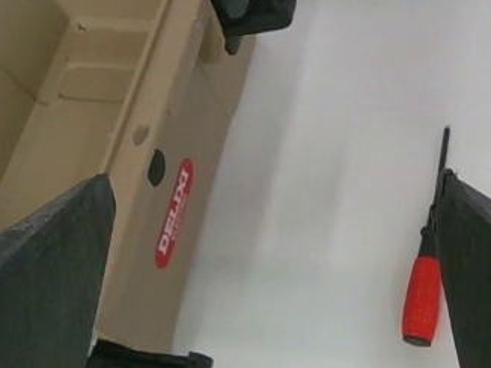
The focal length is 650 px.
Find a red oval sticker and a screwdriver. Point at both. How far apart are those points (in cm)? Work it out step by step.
Red oval sticker: pixel (173, 217), depth ≈ 44.2 cm
Screwdriver: pixel (422, 300), depth ≈ 42.0 cm
Offset across the image ≈ 17.2 cm
Depth offset = 44.2 − 42.0 = 2.2 cm
Total distance = √(offset across the image² + depth offset²) = √(17.2² + 2.2²) = 17.3 cm
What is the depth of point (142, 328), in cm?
40.7
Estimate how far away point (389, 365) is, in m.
0.425
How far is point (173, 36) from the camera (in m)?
0.382
